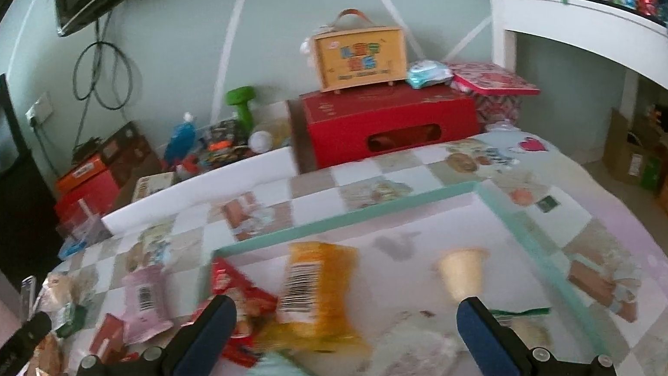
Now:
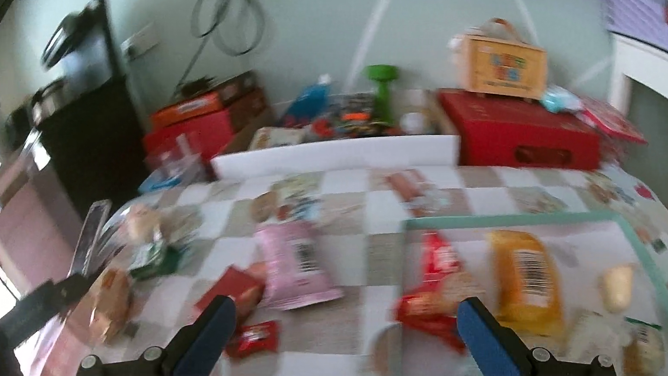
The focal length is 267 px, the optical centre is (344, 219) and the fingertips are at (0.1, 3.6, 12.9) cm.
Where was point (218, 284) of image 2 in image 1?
[101, 330]
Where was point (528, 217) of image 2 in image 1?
[351, 216]
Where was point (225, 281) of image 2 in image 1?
[104, 326]
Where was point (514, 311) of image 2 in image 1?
[293, 328]
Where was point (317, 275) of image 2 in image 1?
[151, 312]
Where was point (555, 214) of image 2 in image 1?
[389, 203]
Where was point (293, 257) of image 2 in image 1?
[137, 300]
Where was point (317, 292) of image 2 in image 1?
[155, 326]
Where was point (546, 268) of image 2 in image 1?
[315, 281]
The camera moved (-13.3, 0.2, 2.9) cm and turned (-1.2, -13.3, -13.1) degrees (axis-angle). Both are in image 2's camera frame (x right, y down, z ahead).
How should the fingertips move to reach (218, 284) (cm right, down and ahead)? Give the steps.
Same point in image 1: (101, 330)
Lens distortion: too large to triangulate
Depth by eye ≈ 22.0 cm
Right of the camera ≈ -11.5 cm
Down from the camera ≈ 6.0 cm
From the fingertips = (right, down, depth) − fingertips = (-11.5, 6.0, 22.0) − (0.1, 3.6, 12.9) = (-11.6, 2.4, 9.1) cm
Would closing now pinch that exact spot? no
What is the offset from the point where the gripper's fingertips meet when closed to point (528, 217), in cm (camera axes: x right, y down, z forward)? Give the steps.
Same point in image 1: (351, 216)
Lens distortion: too large to triangulate
Depth by eye ≈ 22.7 cm
Right of the camera ≈ 19.1 cm
Down from the camera ≈ -0.1 cm
From the fingertips = (right, down, depth) − fingertips = (19.1, -0.1, 22.7) − (0.1, 3.6, 12.9) = (19.0, -3.7, 9.8) cm
Would closing now pinch that exact spot? no
